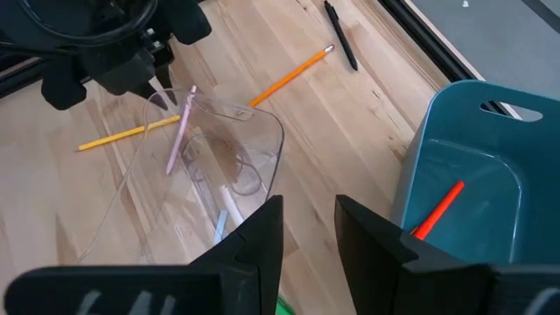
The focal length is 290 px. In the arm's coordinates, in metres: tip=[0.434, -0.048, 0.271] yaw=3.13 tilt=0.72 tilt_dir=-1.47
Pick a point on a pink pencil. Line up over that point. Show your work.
Pink pencil: at (179, 131)
Going straight down, the gripper lands at: (315, 246)
Gap right in the picture: about -0.199 m
Gap up in the picture: about 0.167 m
Picture right, in the arm's axes = (cos(yaw), sin(yaw)) = (cos(3.13), sin(3.13)) = (-1.000, 0.012)
Picture up, in the arm's axes = (-sin(yaw), cos(yaw)) = (-0.012, -1.000)
Move = gap right * picture right + gap up * picture up = -0.199 * (-1.000, 0.012) + 0.167 * (-0.012, -1.000) = (0.197, -0.169) m
Target = tip + move = (0.434, -0.048) + (0.197, -0.169) = (0.631, -0.217) m
Distance to move = sqrt(0.197^2 + (-0.169)^2) = 0.260 m
Lined up before the move (within 0.02 m)? 0.260 >= 0.02, so no
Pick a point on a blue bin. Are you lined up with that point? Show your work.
Blue bin: at (490, 131)
Going straight down, the gripper lands at: (315, 246)
Gap right in the picture: about 0.223 m
Gap up in the picture: about 0.134 m
Picture right, in the arm's axes = (cos(yaw), sin(yaw)) = (cos(3.13), sin(3.13)) = (-1.000, 0.012)
Picture up, in the arm's axes = (-sin(yaw), cos(yaw)) = (-0.012, -1.000)
Move = gap right * picture right + gap up * picture up = 0.223 * (-1.000, 0.012) + 0.134 * (-0.012, -1.000) = (-0.225, -0.131) m
Target = tip + move = (0.434, -0.048) + (-0.225, -0.131) = (0.209, -0.179) m
Distance to move = sqrt((-0.225)^2 + (-0.131)^2) = 0.260 m
Lined up (within 0.02 m)? 0.260 >= 0.02, so no
